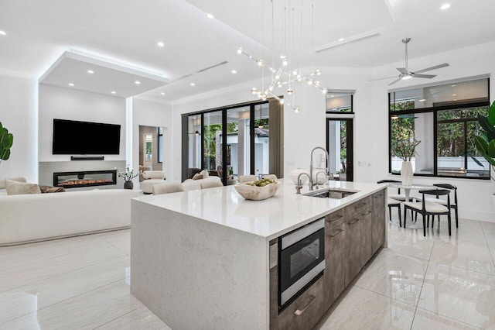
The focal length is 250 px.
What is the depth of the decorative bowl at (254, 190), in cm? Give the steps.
Opposite edges: (234, 187), (279, 186)
Physical size ≈ 38.5 cm
Size in pixels = √((279 − 234)² + (187 − 186)²) = 45 px
Depth = focal length × physical size / size in pixels = 250 × 38.5 / 45 = 213.9 cm
